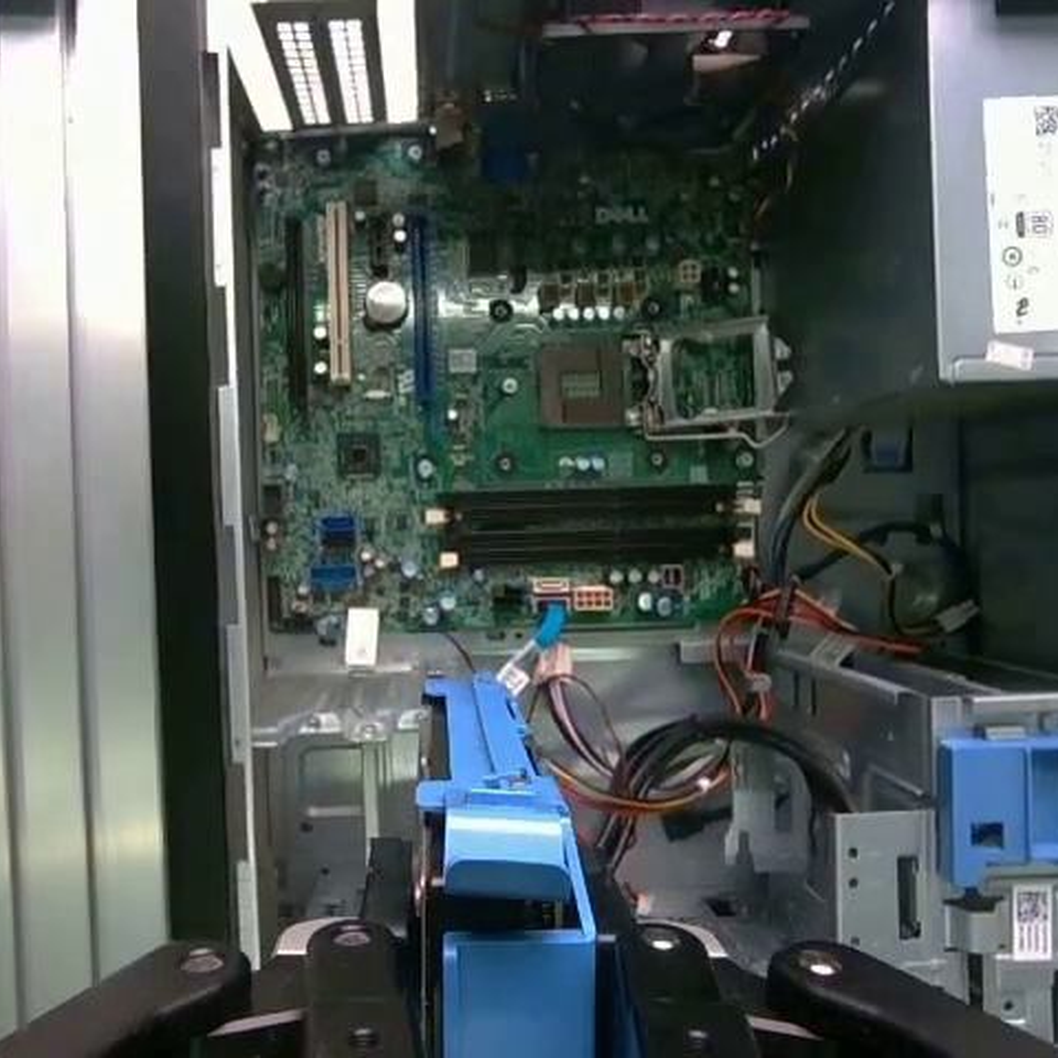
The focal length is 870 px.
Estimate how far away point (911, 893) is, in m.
0.29
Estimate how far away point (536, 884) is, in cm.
11.7
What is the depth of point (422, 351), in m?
0.43
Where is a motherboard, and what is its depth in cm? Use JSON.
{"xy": [521, 375], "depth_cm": 43.3}
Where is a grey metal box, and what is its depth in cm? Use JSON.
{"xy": [884, 254], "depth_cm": 32.0}
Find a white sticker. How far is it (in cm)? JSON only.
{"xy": [1050, 186], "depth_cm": 28.9}
